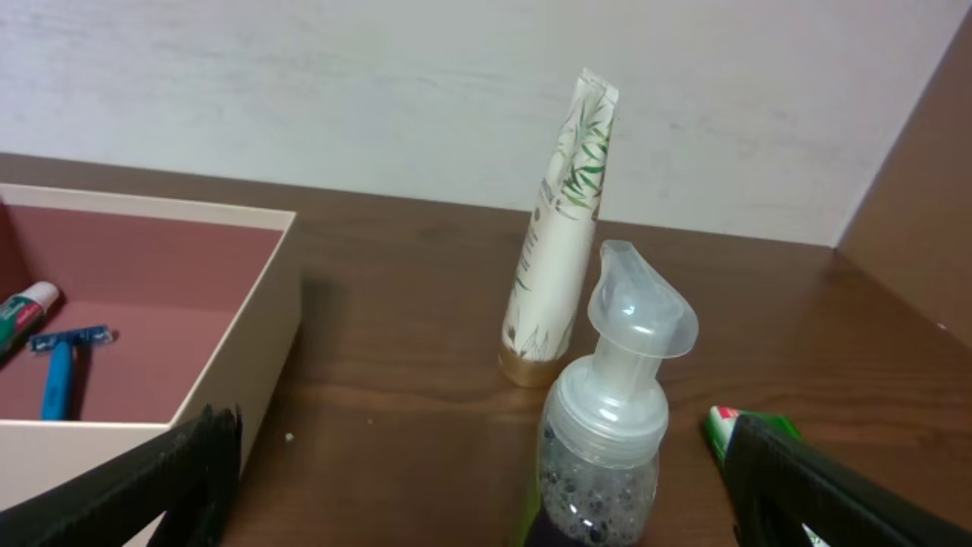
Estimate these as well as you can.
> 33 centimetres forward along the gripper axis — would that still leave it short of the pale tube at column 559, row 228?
No
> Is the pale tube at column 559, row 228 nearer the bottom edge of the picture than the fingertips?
No.
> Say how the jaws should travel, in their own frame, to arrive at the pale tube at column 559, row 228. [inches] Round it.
The gripper should go 2 inches to the right, 1 inch down and 8 inches forward.
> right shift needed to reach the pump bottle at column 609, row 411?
Yes
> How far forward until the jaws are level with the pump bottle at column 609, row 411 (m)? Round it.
Estimated 0.06 metres.
